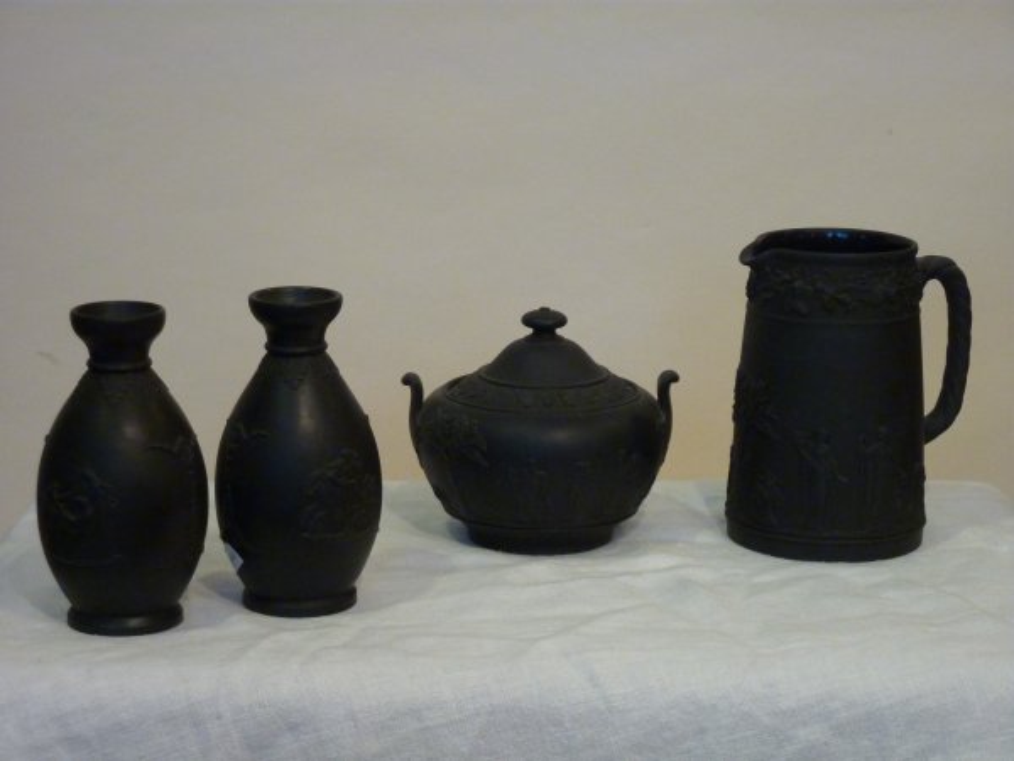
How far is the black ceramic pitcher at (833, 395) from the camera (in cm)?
140.8
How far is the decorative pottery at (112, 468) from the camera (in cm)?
126.5
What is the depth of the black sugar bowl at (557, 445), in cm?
141.2
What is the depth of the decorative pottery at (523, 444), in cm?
141.2
